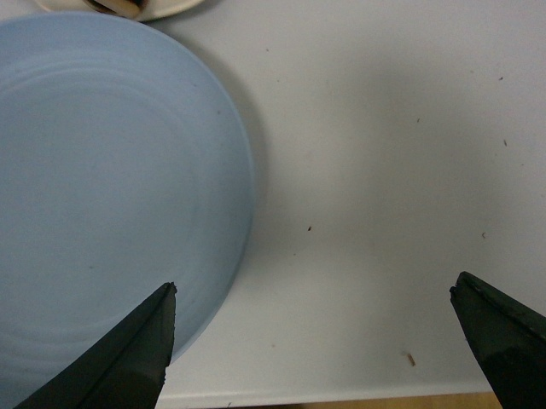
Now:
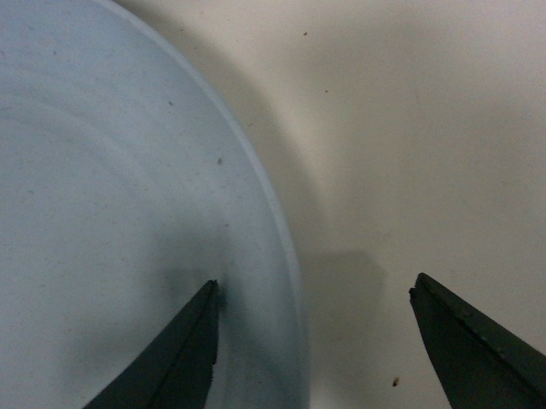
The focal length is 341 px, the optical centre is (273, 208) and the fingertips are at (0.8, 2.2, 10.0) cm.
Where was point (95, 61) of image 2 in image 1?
[156, 65]
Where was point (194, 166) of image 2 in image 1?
[206, 116]
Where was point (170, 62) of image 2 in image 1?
[195, 65]
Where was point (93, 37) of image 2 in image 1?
[157, 53]
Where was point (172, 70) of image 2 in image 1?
[197, 69]
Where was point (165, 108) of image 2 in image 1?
[192, 88]
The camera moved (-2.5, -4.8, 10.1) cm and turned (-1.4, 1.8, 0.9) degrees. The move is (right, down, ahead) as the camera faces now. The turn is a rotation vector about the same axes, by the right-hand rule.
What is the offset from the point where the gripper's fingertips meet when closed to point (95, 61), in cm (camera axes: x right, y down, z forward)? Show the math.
Same point in image 1: (156, 65)
Lens distortion: small
Corrected for the turn = (156, 65) rotated by (1.4, -1.8, -0.9) degrees = (140, 55)
Shift in x = 140 - 95 = 45 px
Pixels from centre = 140 - 273 = -133 px
Depth = (focal length × move right - pixels from centre × move ahead) / shift = (341 × (-2.5) - (-133) × 10.1) / 45 = (-852.5 - (-1343.3)) / 45 = 490.8 / 45 = 10.9 cm
Right of the camera = (x - centre x) × depth / focal length = (95 - 273) × 10.9 / 341 = -5.7 cm
Down from the camera = (y - centre y) × depth / focal length = (61 - 208) × 10.9 / 341 = -4.7 cm
Offset = (right, down, depth) - fingertips = (-5.7, -4.7, 10.9) - (0.8, 2.2, 10.0) = (-6.5, -6.9, 0.9) cm
Would closing now pinch that exact spot? no
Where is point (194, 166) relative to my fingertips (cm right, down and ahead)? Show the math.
Same point in image 1: (206, 116)
Lens distortion: small
Corrected for the turn = (206, 116) rotated by (1.4, -1.8, -0.9) degrees = (193, 108)
Shift in y = 108 - 166 = -58 px
Pixels from centre = 108 - 208 = -100 px
Depth = (focal length × move down - pixels from centre × move ahead) / shift = (341 × (-4.8) - (-100) × 10.1) / (-58) = (-1636.8 - (-1010)) / (-58) = -626.8 / (-58) = 10.8 cm
Right of the camera = (x - centre x) × depth / focal length = (194 - 273) × 10.8 / 341 = -2.5 cm
Down from the camera = (y - centre y) × depth / focal length = (166 - 208) × 10.8 / 341 = -1.3 cm
Offset = (right, down, depth) - fingertips = (-2.5, -1.3, 10.8) - (0.8, 2.2, 10.0) = (-3.3, -3.5, 0.8) cm
Would closing now pinch that exact spot? no
